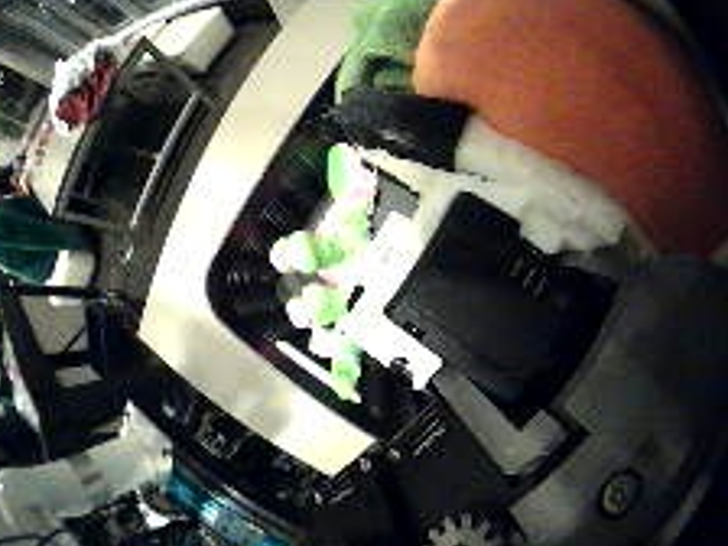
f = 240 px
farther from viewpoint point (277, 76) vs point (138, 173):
point (138, 173)
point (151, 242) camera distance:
1.149 m
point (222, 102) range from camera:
1.189 m
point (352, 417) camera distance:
0.198 m
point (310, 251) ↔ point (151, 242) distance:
1.570 m
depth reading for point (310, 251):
0.222 m
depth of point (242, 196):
0.366 m
